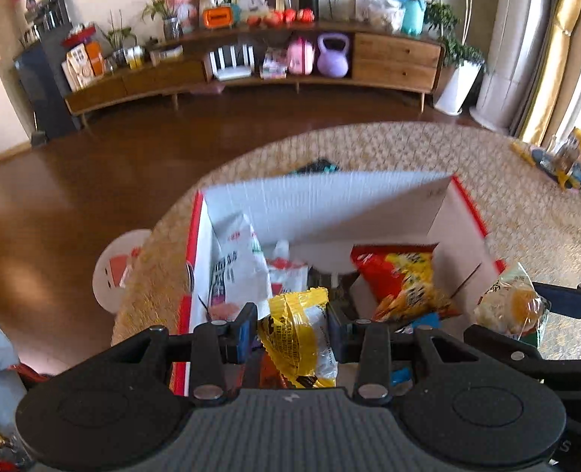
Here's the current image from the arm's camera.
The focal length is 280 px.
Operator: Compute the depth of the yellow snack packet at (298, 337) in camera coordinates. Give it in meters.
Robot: ~0.126 meters.
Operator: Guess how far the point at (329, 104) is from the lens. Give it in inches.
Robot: ~59.7 inches.
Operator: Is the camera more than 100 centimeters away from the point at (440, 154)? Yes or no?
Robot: No.
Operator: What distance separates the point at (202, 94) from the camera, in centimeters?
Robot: ~169.1 centimeters.
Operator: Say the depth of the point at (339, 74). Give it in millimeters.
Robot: ~1383 millimeters.
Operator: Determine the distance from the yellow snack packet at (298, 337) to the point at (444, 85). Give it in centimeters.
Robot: ~180.9 centimeters.
